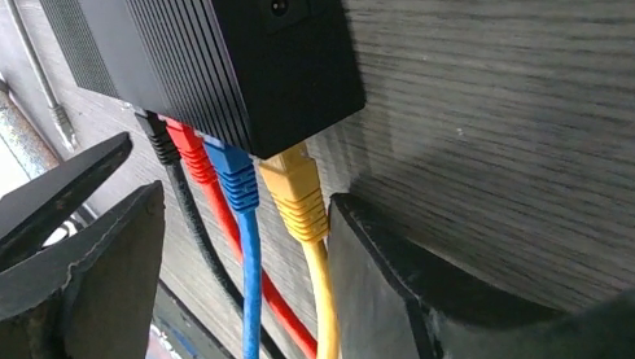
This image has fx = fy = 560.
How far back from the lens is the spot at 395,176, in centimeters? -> ~12.9 cm
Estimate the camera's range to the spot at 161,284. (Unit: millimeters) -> ~443 mm
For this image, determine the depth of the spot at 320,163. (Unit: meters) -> ~0.152 m
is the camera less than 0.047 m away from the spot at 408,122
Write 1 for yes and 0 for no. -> 0
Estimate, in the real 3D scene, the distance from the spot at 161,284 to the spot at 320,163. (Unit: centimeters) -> ~32.9 cm
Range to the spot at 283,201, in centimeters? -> ~14.3 cm
